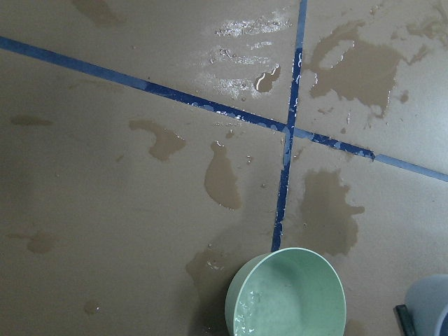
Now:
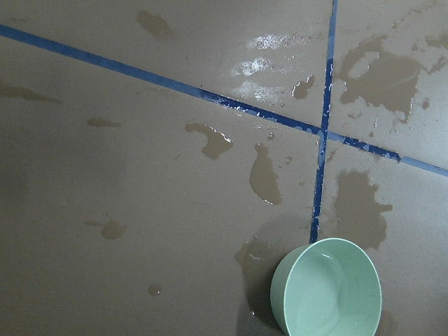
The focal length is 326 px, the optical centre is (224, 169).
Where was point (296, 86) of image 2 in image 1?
[260, 78]
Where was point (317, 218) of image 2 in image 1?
[281, 222]
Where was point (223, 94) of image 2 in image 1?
[175, 88]
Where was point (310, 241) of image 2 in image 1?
[272, 248]
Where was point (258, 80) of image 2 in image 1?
[216, 72]
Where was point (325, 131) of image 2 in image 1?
[291, 127]
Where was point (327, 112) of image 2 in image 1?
[294, 106]
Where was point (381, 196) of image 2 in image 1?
[353, 197]
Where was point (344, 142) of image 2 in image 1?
[312, 139]
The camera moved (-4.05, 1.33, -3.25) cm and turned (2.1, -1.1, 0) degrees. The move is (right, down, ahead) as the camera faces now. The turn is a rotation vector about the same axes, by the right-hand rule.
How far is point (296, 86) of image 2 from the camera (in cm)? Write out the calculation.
Match in image 1: (260, 78)
Lens distortion: small
Without the rotation = (260, 78) rotated by (-2.1, 1.1, 0) degrees = (266, 91)
Shift in x = 266 − 296 = -30 px
Pixels from centre = 266 − 224 = 42 px
Depth = (focal length × move right − pixels from centre × move ahead) / shift = (326 × (-4.05) − 42 × (-3.25)) / (-30) = (-1320.3 − (-136.5)) / (-30) = -1183.8 / (-30) = 39.5 cm
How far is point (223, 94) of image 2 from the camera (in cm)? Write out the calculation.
Match in image 1: (175, 88)
Lens distortion: small
Without the rotation = (175, 88) rotated by (-2.1, 1.1, 0) degrees = (182, 101)
Shift in x = 182 − 223 = -41 px
Pixels from centre = 182 − 224 = -42 px
Depth = (focal length × move right − pixels from centre × move ahead) / shift = (326 × (-4.05) − (-42) × (-3.25)) / (-41) = (-1320.3 − 136.5) / (-41) = -1456.8 / (-41) = 35.5 cm
